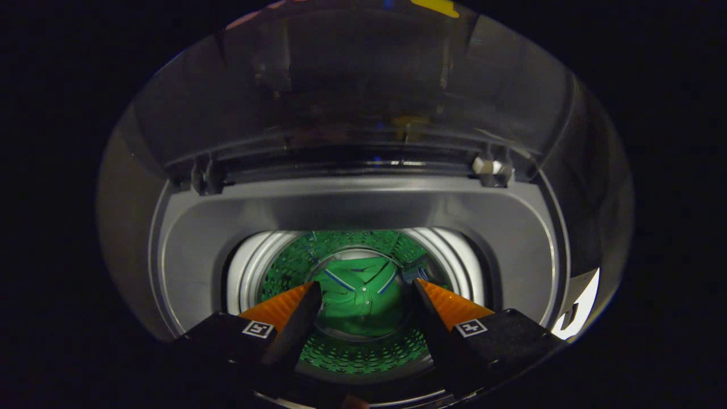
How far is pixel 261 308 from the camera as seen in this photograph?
9.2 centimetres

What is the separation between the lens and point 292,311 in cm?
9.5

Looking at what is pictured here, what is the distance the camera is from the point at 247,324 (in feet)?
0.21

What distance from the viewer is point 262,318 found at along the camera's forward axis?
8.0 cm

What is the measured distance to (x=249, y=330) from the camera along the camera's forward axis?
5.8 centimetres

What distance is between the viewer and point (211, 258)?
0.14m

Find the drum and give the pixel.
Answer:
[284, 267]

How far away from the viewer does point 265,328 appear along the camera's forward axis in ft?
0.21
